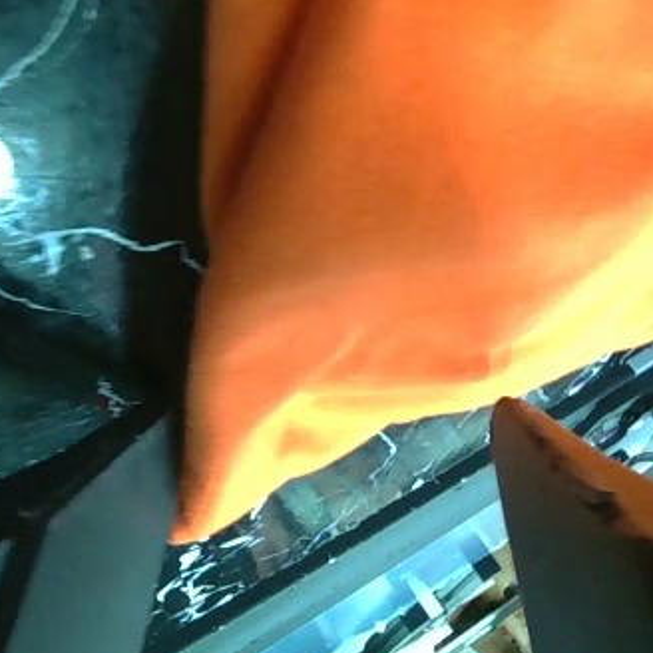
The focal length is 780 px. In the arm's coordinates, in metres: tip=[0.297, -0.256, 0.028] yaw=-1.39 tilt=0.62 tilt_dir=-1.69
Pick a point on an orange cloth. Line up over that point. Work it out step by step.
Orange cloth: at (546, 80)
Going straight down, the gripper lands at: (329, 408)
Error right in the picture ≈ 0.034 m
Error up in the picture ≈ 0.067 m
Picture right, in the arm's axes = (cos(yaw), sin(yaw)) = (cos(-1.39), sin(-1.39)) = (0.180, -0.984)
Picture up, in the arm's axes = (-sin(yaw), cos(yaw)) = (0.984, 0.180)
Move = error right × picture right + error up × picture up = 0.034 × (0.180, -0.984) + 0.067 × (0.984, 0.180) = (0.072, -0.021) m
Target = tip + move = (0.297, -0.256) + (0.072, -0.021) = (0.369, -0.277) m
Distance to move = √(0.072² + (-0.021)²) = 0.075 m
Lined up before moving (within 0.02 m)? 0.075 ≥ 0.02, so no
